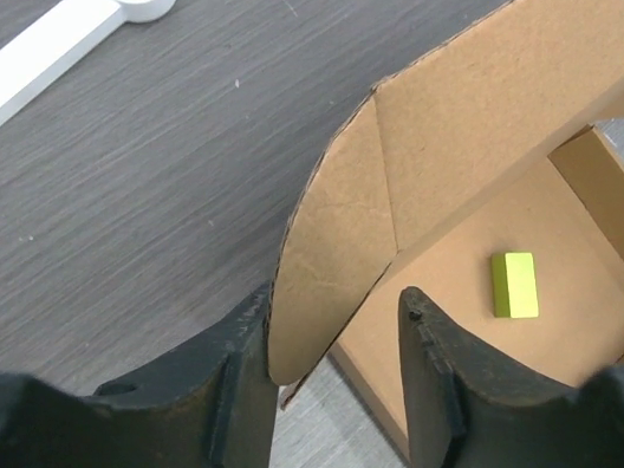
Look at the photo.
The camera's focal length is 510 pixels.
Does pixel (433, 128) or pixel (240, 338) sit farther from the camera?
(a) pixel (240, 338)
(b) pixel (433, 128)
(b) pixel (433, 128)
Does pixel (552, 248) or pixel (129, 304) sit farther from the camera?
(a) pixel (552, 248)
(b) pixel (129, 304)
(a) pixel (552, 248)
Does pixel (66, 44) or pixel (448, 18) sit farther from the camera?
(a) pixel (66, 44)
(b) pixel (448, 18)
(b) pixel (448, 18)
Along the viewing direction, how far away is pixel (557, 299)?
(a) 0.42 metres
(b) 0.22 metres
(a) 0.42 metres
Let me check the distance from pixel (557, 299) to pixel (552, 248).
(a) 0.04 metres
(b) 0.03 metres
(c) 0.02 metres
(a) 0.04 metres
